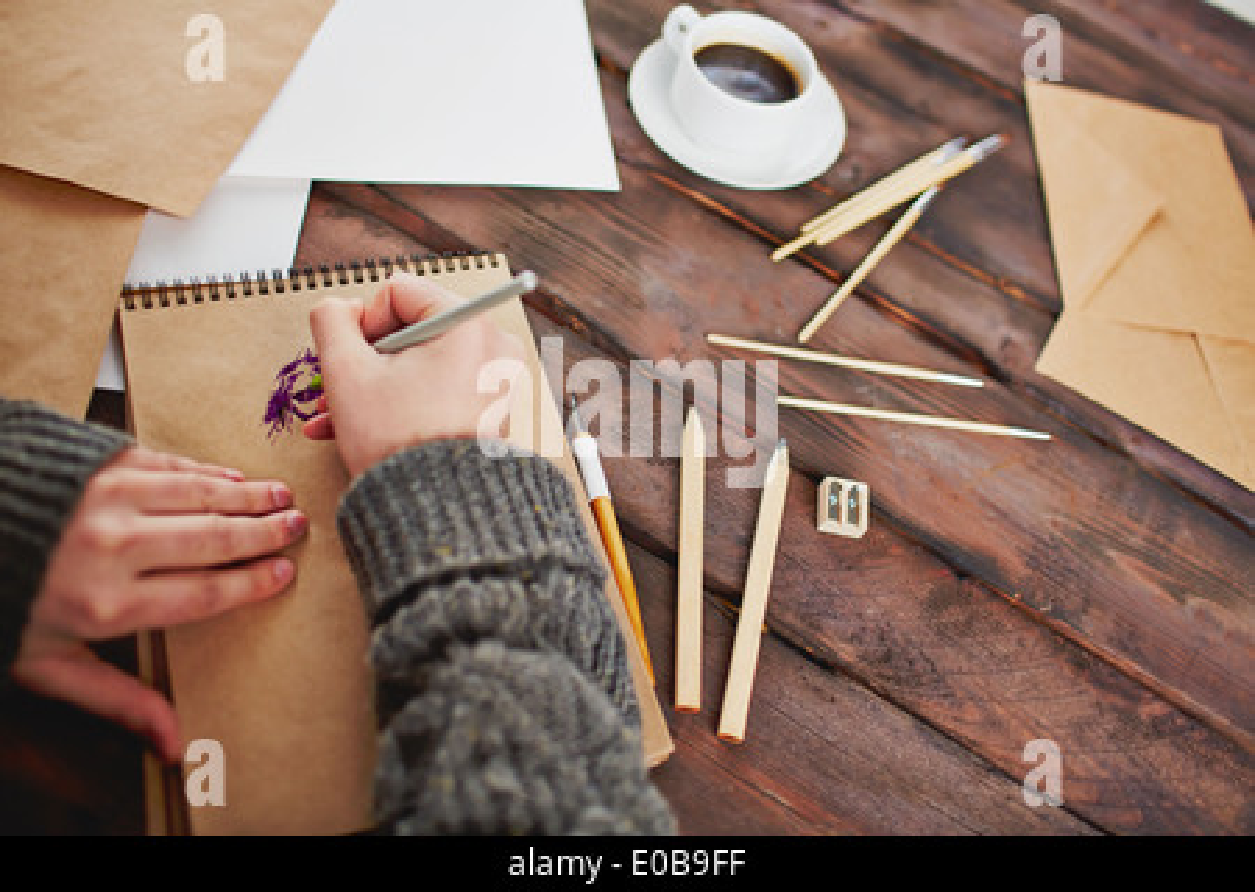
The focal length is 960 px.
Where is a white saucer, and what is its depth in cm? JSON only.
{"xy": [723, 163], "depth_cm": 61.9}
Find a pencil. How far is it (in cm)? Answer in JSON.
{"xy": [754, 600], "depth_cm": 50.5}
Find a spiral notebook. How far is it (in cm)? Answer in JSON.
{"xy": [322, 623], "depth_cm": 45.2}
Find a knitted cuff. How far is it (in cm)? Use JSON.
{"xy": [455, 519], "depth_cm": 43.4}
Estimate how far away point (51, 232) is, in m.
0.509
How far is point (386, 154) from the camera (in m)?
0.580
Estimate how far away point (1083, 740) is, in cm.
50.9
